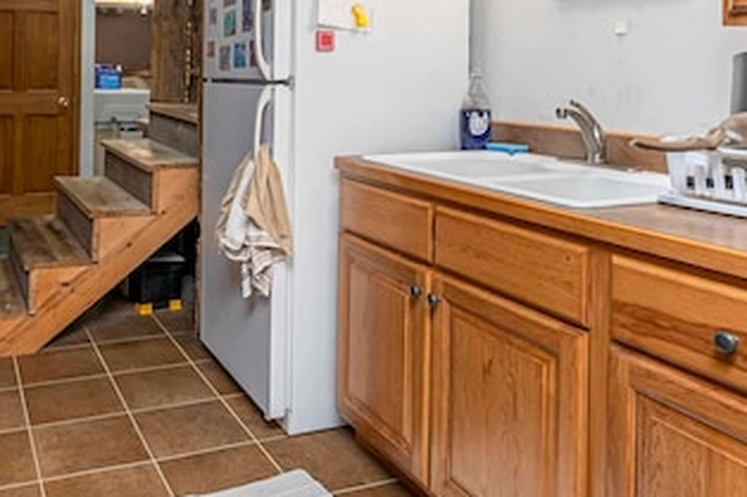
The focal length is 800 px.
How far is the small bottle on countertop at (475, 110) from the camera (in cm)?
267.4
